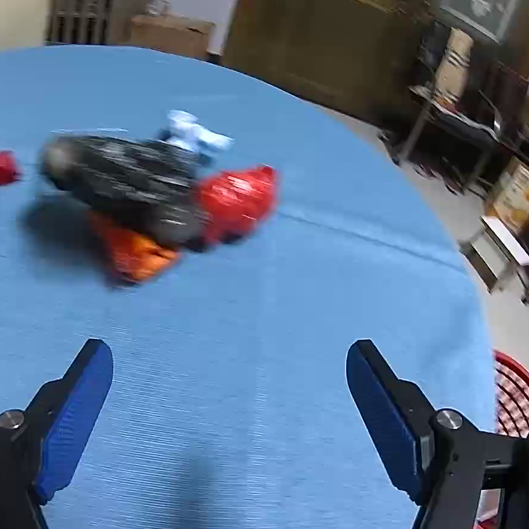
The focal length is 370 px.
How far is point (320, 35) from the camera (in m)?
2.163
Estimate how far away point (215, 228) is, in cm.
26.7
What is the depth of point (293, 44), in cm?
223.9
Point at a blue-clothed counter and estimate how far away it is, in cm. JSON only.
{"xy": [258, 305], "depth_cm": 25.5}
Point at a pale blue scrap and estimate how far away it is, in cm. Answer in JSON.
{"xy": [195, 132], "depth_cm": 34.3}
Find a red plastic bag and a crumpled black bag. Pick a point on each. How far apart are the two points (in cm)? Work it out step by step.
Red plastic bag: pixel (237, 199), depth ~ 26.5 cm
Crumpled black bag: pixel (132, 186), depth ~ 20.7 cm
Offset across the image ~ 6.2 cm
Depth offset = 26.5 - 20.7 = 5.8 cm
Distance = sqrt(offset across the image**2 + depth offset**2) = sqrt(6.2**2 + 5.8**2) = 8.5 cm
